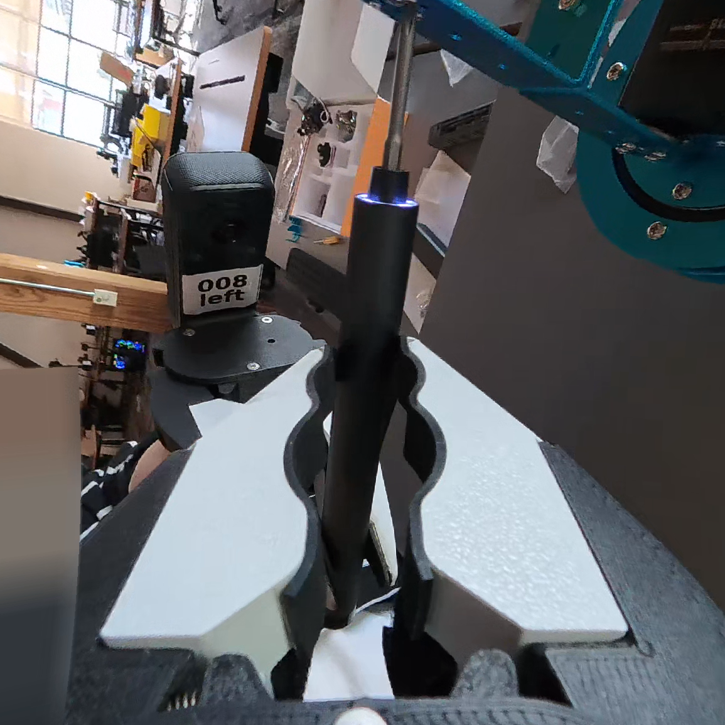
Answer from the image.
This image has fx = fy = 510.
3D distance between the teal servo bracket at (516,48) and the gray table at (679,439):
7.6 in.
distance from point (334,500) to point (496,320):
8.8 in.
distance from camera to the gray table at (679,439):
9.1 in.
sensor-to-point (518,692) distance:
2.4 in.
